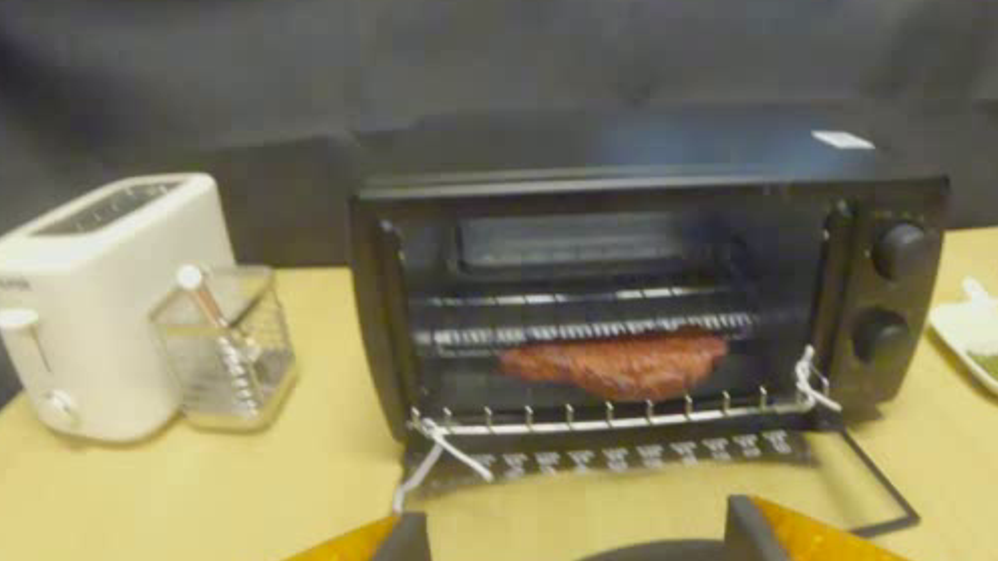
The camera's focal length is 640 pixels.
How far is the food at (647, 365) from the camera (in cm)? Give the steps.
Physical size ~ 12.8 cm
Edge pixels: (519, 379), (721, 358)
Size in pixels = sqrt((721 - 519)**2 + (379 - 358)**2) = 203 px
Distance from the camera = focal length * physical size / size in pixels = 640 * 12.8 / 203 = 40.4 cm
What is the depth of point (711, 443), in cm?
40.7
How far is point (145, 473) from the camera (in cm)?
37.3
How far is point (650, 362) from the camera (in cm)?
38.2
